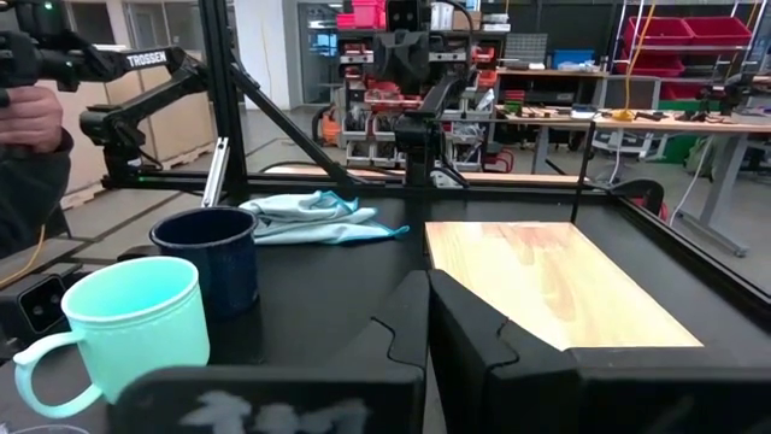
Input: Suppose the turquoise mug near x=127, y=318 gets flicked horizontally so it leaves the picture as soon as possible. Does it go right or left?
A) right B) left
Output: B) left
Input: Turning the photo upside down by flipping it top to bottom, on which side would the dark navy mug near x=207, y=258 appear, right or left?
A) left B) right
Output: A) left
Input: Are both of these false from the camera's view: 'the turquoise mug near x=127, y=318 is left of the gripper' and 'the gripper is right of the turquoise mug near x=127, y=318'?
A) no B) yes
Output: A) no
